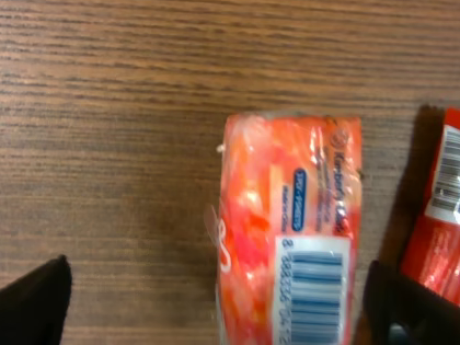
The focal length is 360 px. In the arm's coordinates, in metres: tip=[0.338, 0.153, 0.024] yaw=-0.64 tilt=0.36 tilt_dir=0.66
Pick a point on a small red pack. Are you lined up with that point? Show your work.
Small red pack: at (444, 262)
Spot straight below the gripper: (216, 277)
Offset right in the image ≈ 0.082 m
Offset up in the image ≈ -0.006 m, ignoring height (the point only appears above the landing spot because of the viewpoint)
Image right, in the arm's axes = (cos(yaw), sin(yaw)) = (cos(-0.64), sin(-0.64)) = (0.802, -0.597)
Image up, in the arm's axes = (-sin(yaw), cos(yaw)) = (0.597, 0.802)
Move = offset right × image right + offset up × image up = 0.082 × (0.802, -0.597) + (-0.006) × (0.597, 0.802) = (0.062, -0.054) m
New position = tip + move = (0.338, 0.153) + (0.062, -0.054) = (0.400, 0.099) m
Length of the move = √(0.062² + (-0.054)²) = 0.082 m
Lined up (within 0.02 m)? 0.082 ≥ 0.02, so no
